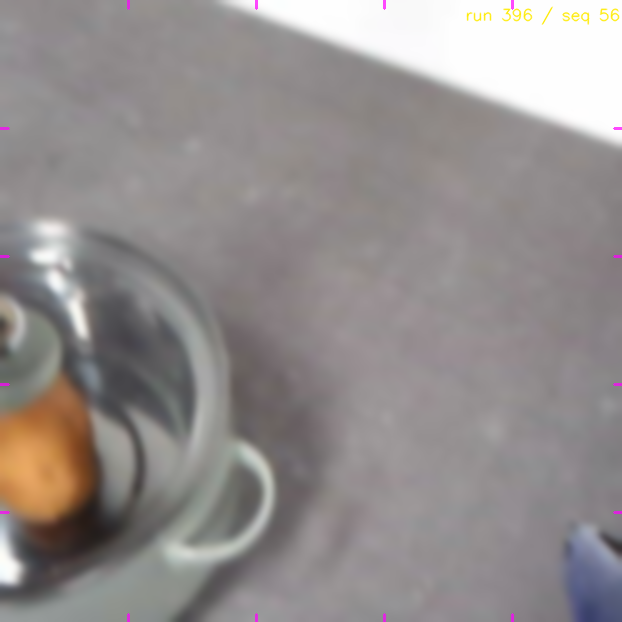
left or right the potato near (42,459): Left.
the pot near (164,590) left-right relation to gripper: Left.
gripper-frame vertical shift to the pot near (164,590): 19.5 centimetres down.
